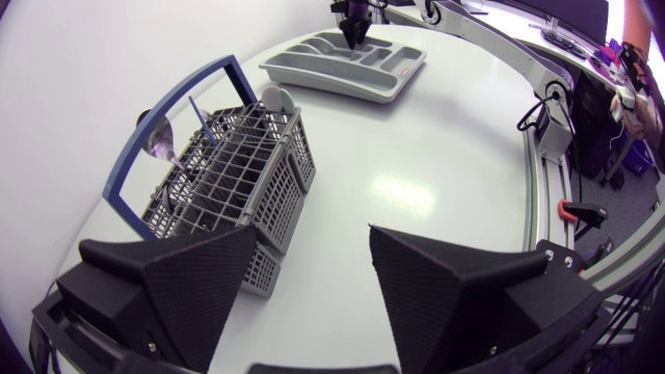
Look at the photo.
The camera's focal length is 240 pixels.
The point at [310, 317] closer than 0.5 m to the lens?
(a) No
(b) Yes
b

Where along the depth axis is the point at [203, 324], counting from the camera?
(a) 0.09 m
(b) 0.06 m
b

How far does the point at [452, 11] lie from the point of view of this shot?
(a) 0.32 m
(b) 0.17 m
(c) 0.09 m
a

